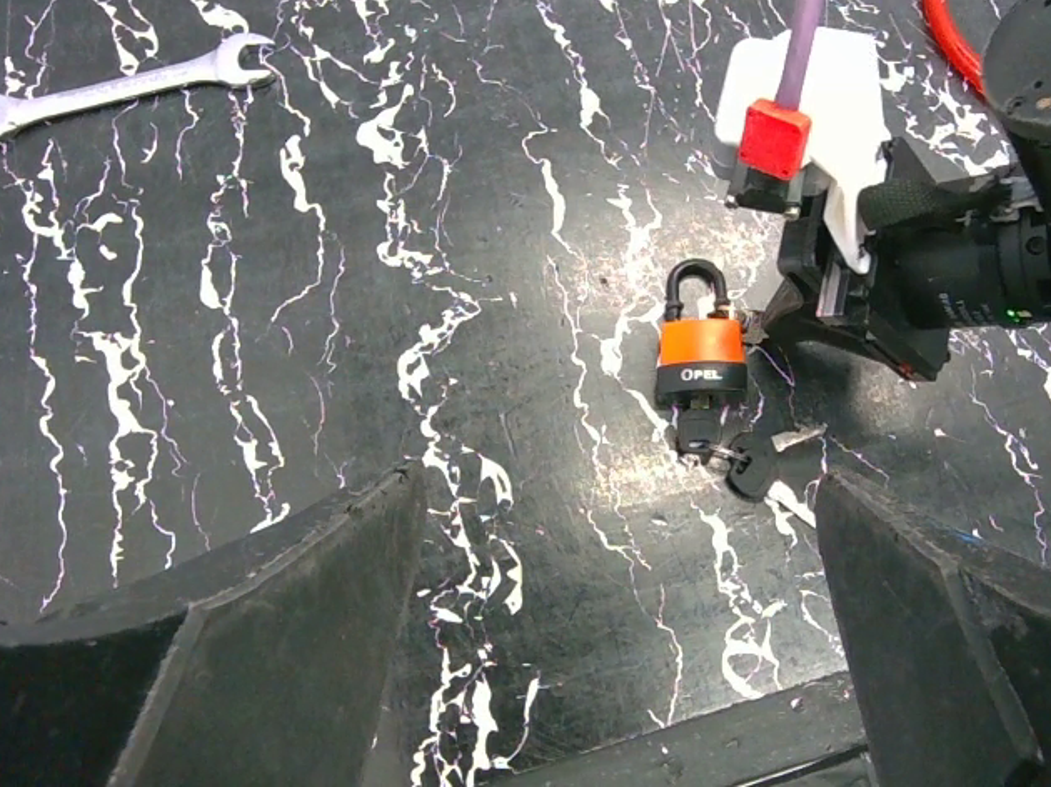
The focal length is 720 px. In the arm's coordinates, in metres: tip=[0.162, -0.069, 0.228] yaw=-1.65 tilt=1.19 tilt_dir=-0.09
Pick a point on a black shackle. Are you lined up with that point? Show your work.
Black shackle: pixel (693, 269)
Where the gripper would land if lowered straight down: (613, 565)
Offset right in the image ≈ 0.043 m
Offset up in the image ≈ 0.156 m
Image right, in the arm's axes = (cos(yaw), sin(yaw)) = (cos(-1.65), sin(-1.65)) = (-0.079, -0.997)
Image up, in the arm's axes = (-sin(yaw), cos(yaw)) = (0.997, -0.079)
Move = offset right * image right + offset up * image up = 0.043 * (-0.079, -0.997) + 0.156 * (0.997, -0.079) = (0.152, -0.055) m
Goal = tip + move = (0.162, -0.069) + (0.152, -0.055) = (0.314, -0.124) m
Distance to move = sqrt(0.152^2 + (-0.055)^2) = 0.162 m
Lined up (within 0.02 m)? 0.162 >= 0.02, so no
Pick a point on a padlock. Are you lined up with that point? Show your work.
Padlock: pixel (703, 377)
Where the gripper would land if lowered straight down: (613, 565)
Offset right in the image ≈ 0.044 m
Offset up in the image ≈ 0.090 m
Image right, in the arm's axes = (cos(yaw), sin(yaw)) = (cos(-1.65), sin(-1.65)) = (-0.079, -0.997)
Image up, in the arm's axes = (-sin(yaw), cos(yaw)) = (0.997, -0.079)
Move = offset right * image right + offset up * image up = 0.044 * (-0.079, -0.997) + 0.090 * (0.997, -0.079) = (0.086, -0.051) m
Goal = tip + move = (0.162, -0.069) + (0.086, -0.051) = (0.248, -0.120) m
Distance to move = sqrt(0.086^2 + (-0.051)^2) = 0.100 m
Lined up (within 0.02 m)? 0.100 >= 0.02, so no
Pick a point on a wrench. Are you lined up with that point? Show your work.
Wrench: pixel (212, 69)
Where the gripper would land if lowered straight down: (613, 565)
Offset right in the image ≈ -0.244 m
Offset up in the image ≈ 0.292 m
Image right, in the arm's axes = (cos(yaw), sin(yaw)) = (cos(-1.65), sin(-1.65)) = (-0.079, -0.997)
Image up, in the arm's axes = (-sin(yaw), cos(yaw)) = (0.997, -0.079)
Move = offset right * image right + offset up * image up = -0.244 * (-0.079, -0.997) + 0.292 * (0.997, -0.079) = (0.310, 0.220) m
Goal = tip + move = (0.162, -0.069) + (0.310, 0.220) = (0.472, 0.151) m
Distance to move = sqrt(0.310^2 + 0.220^2) = 0.380 m
Lined up (within 0.02 m)? 0.380 >= 0.02, so no
